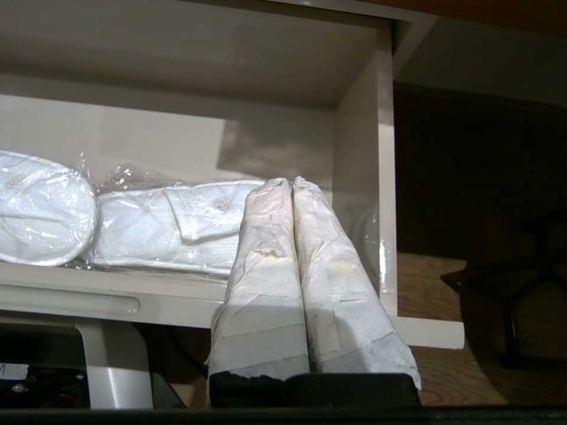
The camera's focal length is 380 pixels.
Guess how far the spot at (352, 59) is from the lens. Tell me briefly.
44.4 cm from the camera.
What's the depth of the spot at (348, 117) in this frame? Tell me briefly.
I'd estimate 48.1 cm.
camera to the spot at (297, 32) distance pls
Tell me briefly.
Approximately 40.1 cm.
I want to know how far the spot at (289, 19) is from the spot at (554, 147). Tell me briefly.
104.6 cm
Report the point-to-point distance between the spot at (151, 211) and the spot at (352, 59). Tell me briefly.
Looks like 29.1 cm.
